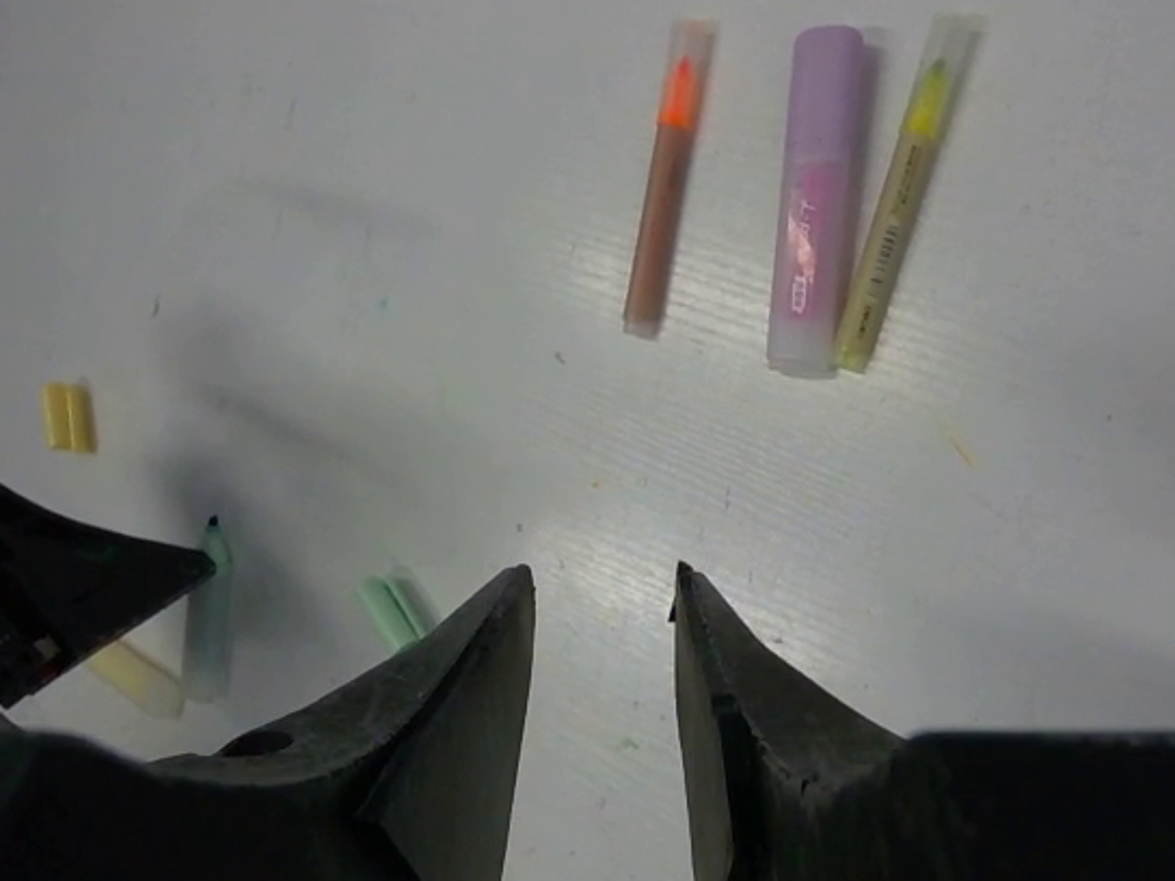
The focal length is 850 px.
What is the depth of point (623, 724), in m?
0.352
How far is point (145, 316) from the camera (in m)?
0.490
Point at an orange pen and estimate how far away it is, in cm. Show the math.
Location: (692, 35)
Edge pixels: (640, 336), (696, 21)
Size in the image = sqrt((696 - 640)^2 + (336 - 21)^2) = 320 px
Actual size ≈ 12.2 cm
Depth = focal length * actual size / size in the image = 850 * 12.2 / 320 = 32.4 cm
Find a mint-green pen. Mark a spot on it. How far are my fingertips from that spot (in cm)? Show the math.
Where the fingertips would meet: pixel (599, 589), depth ≈ 14.9 cm
Mint-green pen: pixel (208, 616), depth ≈ 46.7 cm
Ahead = object depth - fingertip depth = 46.7 - 14.9 = 31.8 cm
Right of the fingertips ≈ -22.8 cm
Down from the fingertips ≈ 5.5 cm
Straight-line distance = sqrt(ahead^2 + right^2 + down^2) = sqrt(31.8^2 + (-22.8)^2 + 5.5^2) = 39.5 cm
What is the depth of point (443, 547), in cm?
39.2
